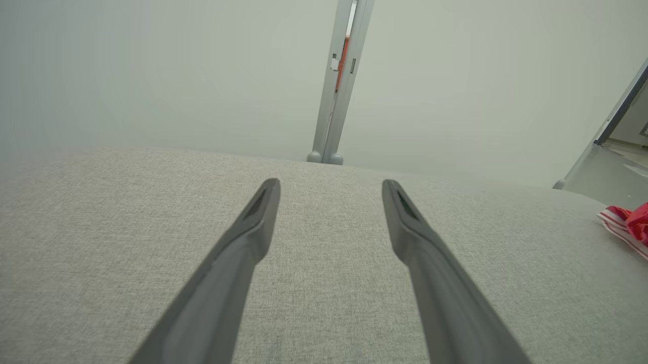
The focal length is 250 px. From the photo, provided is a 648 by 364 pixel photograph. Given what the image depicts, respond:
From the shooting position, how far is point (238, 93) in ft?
1.970

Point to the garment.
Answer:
(628,225)

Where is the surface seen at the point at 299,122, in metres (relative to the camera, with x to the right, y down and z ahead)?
(-0.065, -0.135, 0.662)

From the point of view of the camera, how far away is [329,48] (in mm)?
582

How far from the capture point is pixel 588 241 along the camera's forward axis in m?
0.324

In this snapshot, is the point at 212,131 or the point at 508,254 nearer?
the point at 508,254

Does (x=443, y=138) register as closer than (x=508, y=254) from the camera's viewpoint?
No

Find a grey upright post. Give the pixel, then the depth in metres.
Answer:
(339,81), 0.624 metres

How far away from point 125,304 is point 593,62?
3.862 feet

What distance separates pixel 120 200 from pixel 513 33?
892 mm

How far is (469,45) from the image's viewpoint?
627 millimetres

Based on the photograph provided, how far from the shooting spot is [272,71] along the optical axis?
23.11 inches

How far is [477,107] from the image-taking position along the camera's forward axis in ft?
2.364

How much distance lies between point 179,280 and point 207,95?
20.67 inches

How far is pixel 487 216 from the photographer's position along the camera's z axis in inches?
12.82

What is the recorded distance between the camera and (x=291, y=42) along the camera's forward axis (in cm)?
56.2

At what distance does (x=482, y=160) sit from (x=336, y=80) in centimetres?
57.7

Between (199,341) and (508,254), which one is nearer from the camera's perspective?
(199,341)

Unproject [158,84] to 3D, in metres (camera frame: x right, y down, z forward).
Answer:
(-0.384, -0.206, 0.562)
